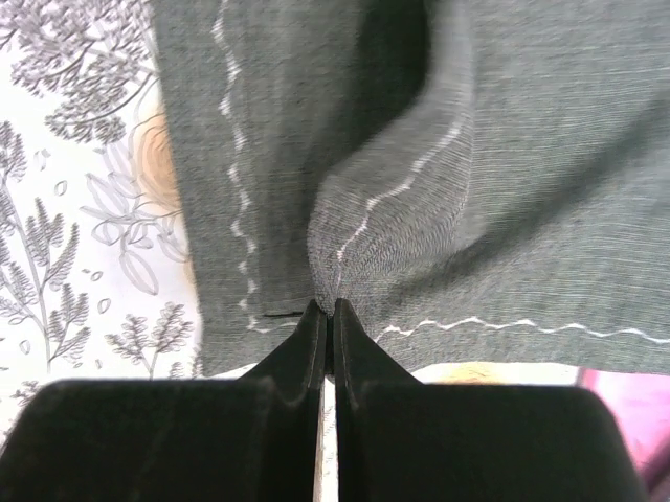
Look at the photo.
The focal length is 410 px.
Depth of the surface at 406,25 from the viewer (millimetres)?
Depth: 134 millimetres.

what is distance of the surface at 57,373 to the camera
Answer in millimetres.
Somewhere near 170 millimetres.

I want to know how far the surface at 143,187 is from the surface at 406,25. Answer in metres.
0.105 metres

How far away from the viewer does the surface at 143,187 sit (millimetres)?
I'd estimate 143 millimetres.

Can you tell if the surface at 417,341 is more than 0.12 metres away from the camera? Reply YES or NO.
YES

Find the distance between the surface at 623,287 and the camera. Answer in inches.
Its depth is about 7.2 inches.

